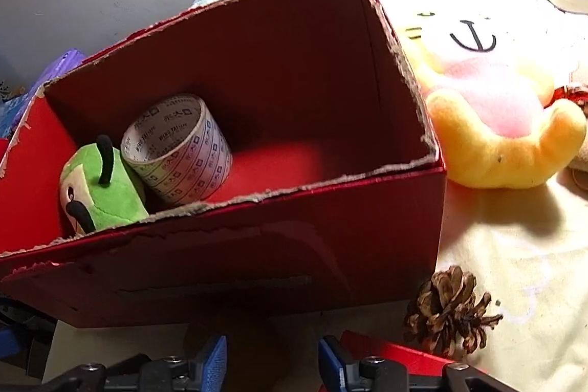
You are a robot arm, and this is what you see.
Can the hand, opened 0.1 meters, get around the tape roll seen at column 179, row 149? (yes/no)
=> Yes.
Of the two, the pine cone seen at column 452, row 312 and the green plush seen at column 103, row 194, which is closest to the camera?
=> pine cone
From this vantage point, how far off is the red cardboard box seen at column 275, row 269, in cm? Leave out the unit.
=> 18.7
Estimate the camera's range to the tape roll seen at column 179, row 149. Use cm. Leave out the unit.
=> 26.0
